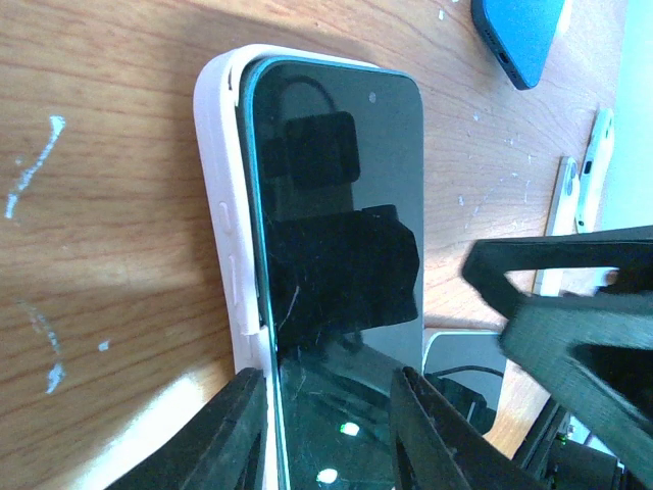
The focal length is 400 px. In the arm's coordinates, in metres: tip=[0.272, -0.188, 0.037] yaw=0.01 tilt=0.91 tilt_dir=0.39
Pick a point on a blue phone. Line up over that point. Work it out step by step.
Blue phone: pixel (332, 132)
Going straight down, the gripper lands at: (297, 379)
Gap right in the picture: about 0.013 m
Gap up in the picture: about 0.063 m
Picture right, in the arm's axes = (cos(yaw), sin(yaw)) = (cos(0.01), sin(0.01)) = (1.000, 0.010)
Picture up, in the arm's axes = (-sin(yaw), cos(yaw)) = (-0.010, 1.000)
Move = gap right * picture right + gap up * picture up = 0.013 * (1.000, 0.010) + 0.063 * (-0.010, 1.000) = (0.012, 0.063) m
Goal = tip + move = (0.272, -0.188) + (0.012, 0.063) = (0.284, -0.125) m
Length of the move = sqrt(0.012^2 + 0.063^2) = 0.064 m
Lined up already (within 0.02 m)? 0.064 >= 0.02, so no
